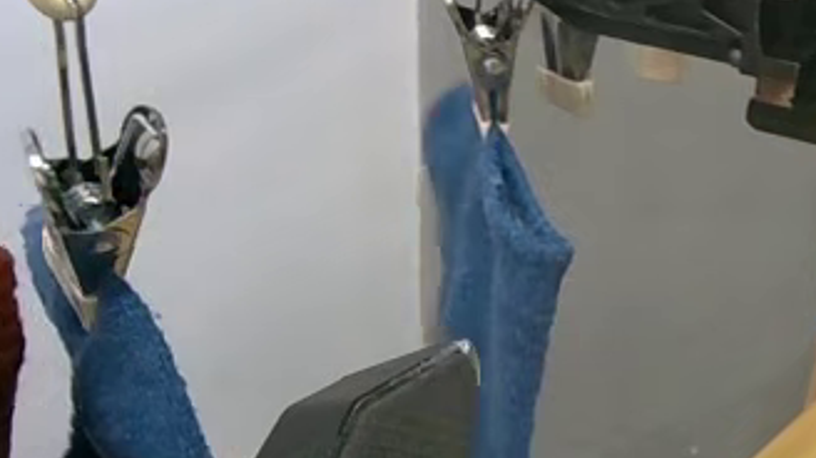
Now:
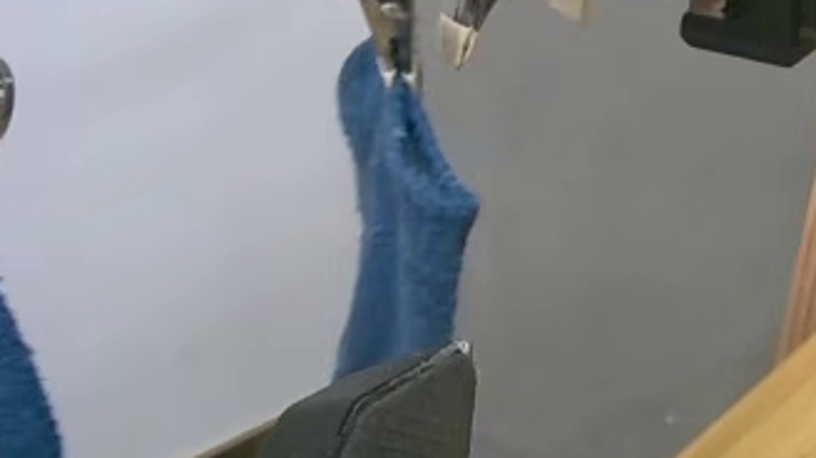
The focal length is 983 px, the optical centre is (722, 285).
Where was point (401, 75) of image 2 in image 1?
[497, 125]
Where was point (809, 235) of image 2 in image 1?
out of view
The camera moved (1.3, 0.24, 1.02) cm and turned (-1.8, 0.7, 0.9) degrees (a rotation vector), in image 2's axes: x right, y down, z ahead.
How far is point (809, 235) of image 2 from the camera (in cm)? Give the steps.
In image 1: out of view, so can't triangulate
Estimated depth ~ 52.4 cm
